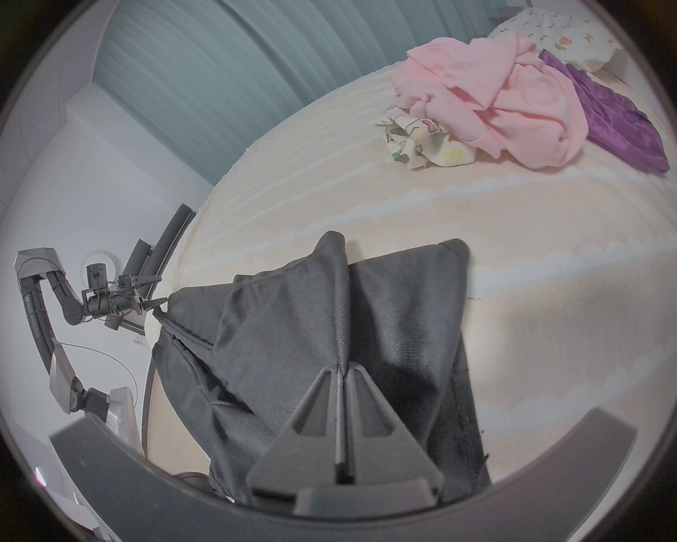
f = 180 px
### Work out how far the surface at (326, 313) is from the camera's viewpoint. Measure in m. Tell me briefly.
The distance from the camera to the surface at (326, 313) is 0.11 m.

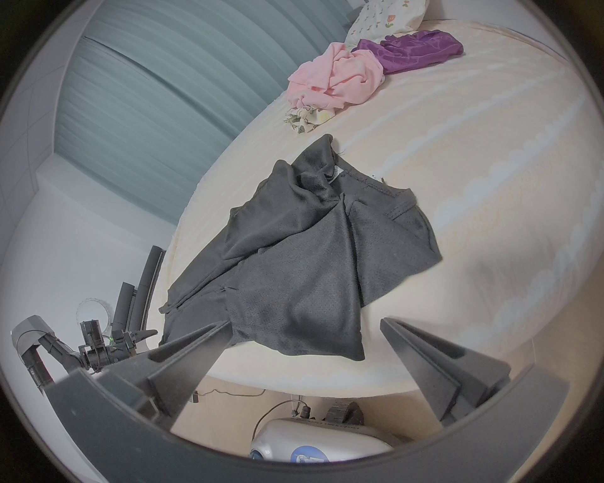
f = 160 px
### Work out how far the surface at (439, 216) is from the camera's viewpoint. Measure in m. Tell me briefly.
The distance from the camera to the surface at (439, 216) is 0.09 m.

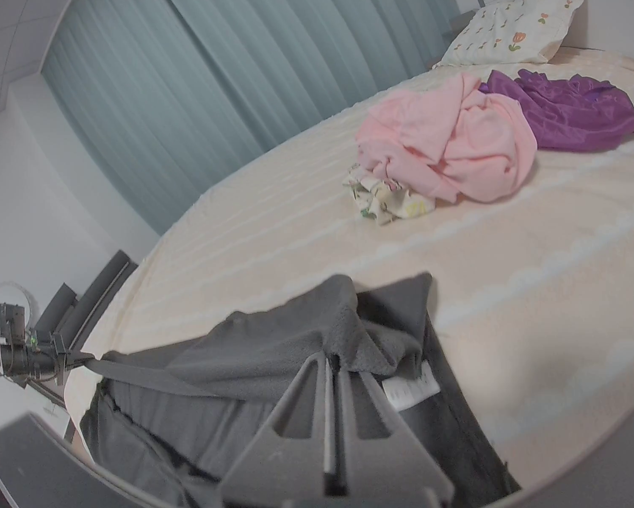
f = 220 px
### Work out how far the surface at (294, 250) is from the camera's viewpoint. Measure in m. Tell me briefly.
The distance from the camera to the surface at (294, 250) is 0.28 m.

